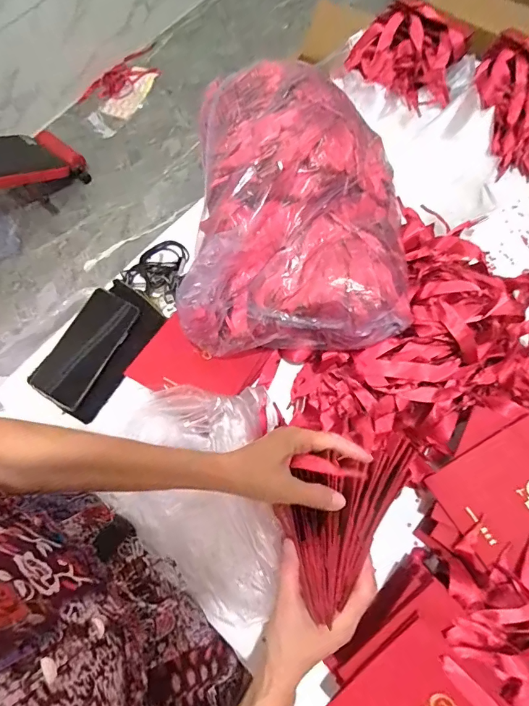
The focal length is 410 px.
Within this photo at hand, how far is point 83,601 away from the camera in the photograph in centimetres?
27.6

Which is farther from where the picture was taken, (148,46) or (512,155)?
(148,46)

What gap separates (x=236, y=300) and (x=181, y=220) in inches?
9.55

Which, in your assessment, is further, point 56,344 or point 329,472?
point 56,344

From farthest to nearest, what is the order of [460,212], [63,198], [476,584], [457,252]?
[63,198]
[460,212]
[457,252]
[476,584]

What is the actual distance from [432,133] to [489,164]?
0.370 ft

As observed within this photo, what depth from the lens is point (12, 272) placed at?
5.086 ft

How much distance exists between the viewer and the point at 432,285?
490 millimetres

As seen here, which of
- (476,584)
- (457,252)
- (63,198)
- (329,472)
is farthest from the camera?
(63,198)

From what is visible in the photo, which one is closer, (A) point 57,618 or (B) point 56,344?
(A) point 57,618

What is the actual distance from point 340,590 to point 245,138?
49.8cm

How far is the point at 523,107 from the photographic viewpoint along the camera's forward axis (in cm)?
62.7

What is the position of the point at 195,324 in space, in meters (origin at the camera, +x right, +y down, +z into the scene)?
(-0.085, -0.035, 0.508)

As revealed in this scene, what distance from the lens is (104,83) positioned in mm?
1758

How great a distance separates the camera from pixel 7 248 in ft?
5.052

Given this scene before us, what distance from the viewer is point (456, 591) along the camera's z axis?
403mm

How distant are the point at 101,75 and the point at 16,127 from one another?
45.5 centimetres

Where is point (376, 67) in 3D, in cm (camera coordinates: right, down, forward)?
(18.3, -46.5, 67.4)

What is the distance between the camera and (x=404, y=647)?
0.396 meters

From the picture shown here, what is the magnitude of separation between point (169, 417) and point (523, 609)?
0.411m

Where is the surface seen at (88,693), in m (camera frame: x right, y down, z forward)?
(-0.100, 0.194, 0.236)

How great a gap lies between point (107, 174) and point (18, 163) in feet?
1.071

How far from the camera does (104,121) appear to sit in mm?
1716
